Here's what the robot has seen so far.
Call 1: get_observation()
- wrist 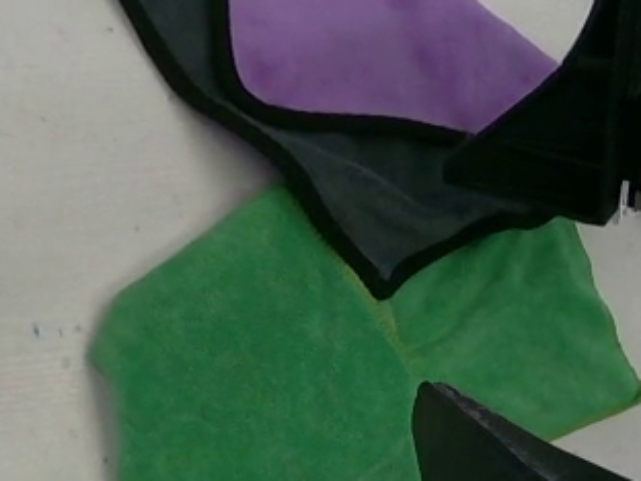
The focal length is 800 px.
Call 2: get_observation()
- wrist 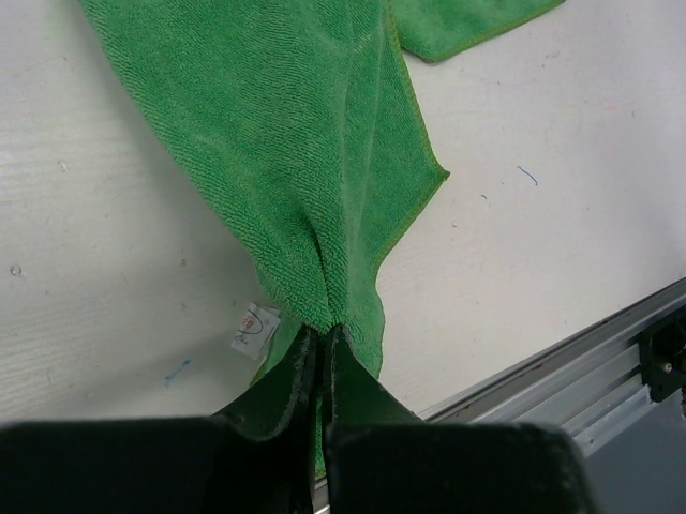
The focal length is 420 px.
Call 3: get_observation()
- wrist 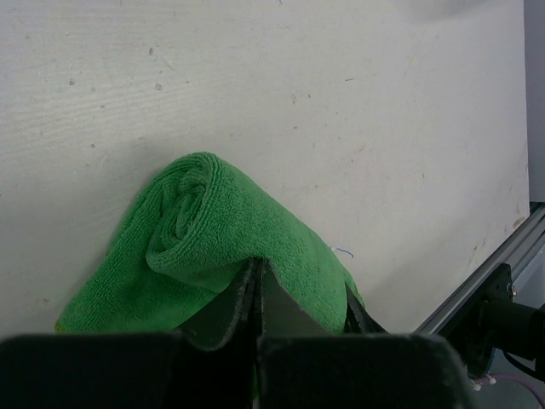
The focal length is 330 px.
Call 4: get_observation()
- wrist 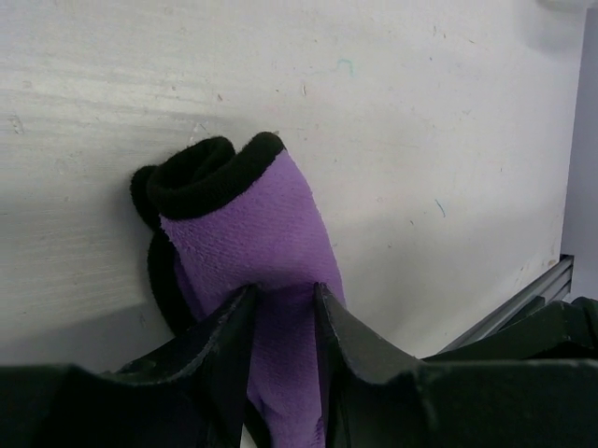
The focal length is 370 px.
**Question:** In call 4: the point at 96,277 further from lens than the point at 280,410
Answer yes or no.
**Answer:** No

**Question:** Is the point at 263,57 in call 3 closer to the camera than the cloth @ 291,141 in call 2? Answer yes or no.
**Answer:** No

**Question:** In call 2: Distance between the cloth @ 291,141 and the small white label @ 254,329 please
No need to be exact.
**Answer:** 98 millimetres

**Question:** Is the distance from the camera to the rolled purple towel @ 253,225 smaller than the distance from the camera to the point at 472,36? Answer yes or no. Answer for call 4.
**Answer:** Yes

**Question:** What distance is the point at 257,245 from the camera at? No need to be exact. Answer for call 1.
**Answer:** 378 millimetres

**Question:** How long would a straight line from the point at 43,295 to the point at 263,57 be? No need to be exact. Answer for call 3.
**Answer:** 188 millimetres

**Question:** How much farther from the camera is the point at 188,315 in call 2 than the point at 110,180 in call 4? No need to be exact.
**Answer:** 71 millimetres

